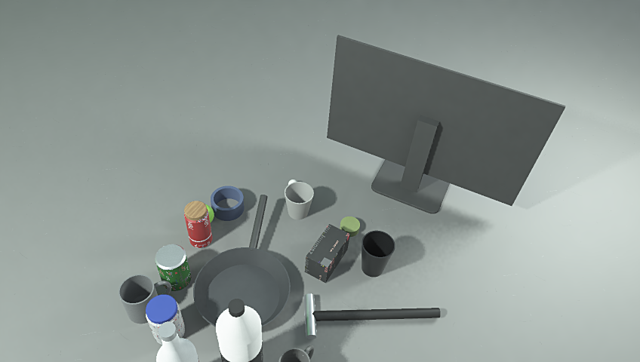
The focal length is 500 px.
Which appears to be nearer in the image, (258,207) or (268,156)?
(258,207)

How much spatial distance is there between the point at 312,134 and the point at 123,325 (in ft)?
2.775

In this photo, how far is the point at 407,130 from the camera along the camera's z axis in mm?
1439

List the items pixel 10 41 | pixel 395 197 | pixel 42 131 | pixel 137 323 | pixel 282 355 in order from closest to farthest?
1. pixel 282 355
2. pixel 137 323
3. pixel 395 197
4. pixel 42 131
5. pixel 10 41

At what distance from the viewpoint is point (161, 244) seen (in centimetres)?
137.2

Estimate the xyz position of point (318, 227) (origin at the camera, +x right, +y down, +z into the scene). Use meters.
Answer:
(-0.005, 0.134, 1.447)

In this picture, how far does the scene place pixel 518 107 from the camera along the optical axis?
1237mm

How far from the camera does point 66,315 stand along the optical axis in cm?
121.7

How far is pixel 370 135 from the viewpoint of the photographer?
4.961ft

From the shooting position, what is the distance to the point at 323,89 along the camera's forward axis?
188.8 cm

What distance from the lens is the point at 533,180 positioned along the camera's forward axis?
1.632 meters

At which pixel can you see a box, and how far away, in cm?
(327, 253), 129.8 cm

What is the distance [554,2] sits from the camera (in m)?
2.482

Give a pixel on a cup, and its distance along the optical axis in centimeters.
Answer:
(298, 196), 147.5 centimeters

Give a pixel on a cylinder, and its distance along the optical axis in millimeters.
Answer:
(350, 225), 1428 millimeters

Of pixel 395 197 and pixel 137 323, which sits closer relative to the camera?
pixel 137 323

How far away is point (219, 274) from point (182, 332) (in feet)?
0.607

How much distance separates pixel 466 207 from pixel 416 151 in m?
0.256

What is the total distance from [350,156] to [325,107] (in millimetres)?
260

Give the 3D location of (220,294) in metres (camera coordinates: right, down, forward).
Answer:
(-0.253, 0.290, 1.277)
